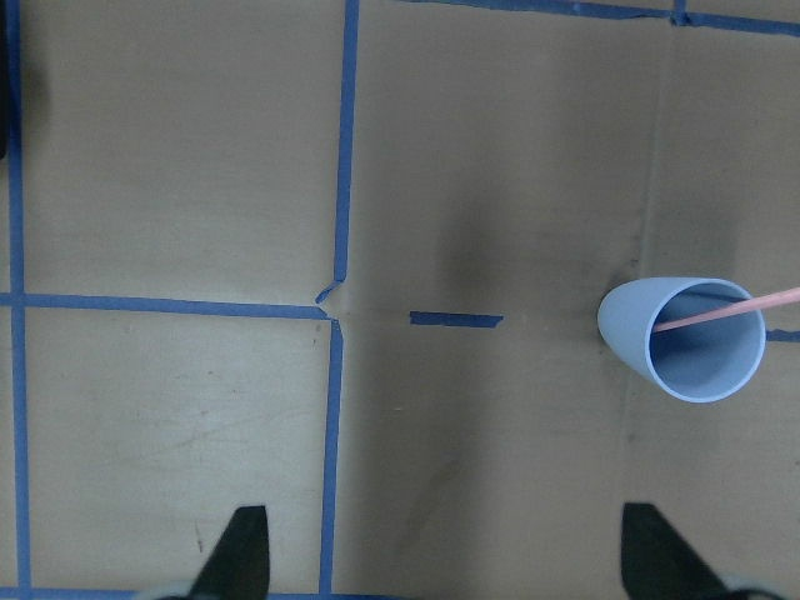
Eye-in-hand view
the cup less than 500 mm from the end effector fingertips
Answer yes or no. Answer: Yes
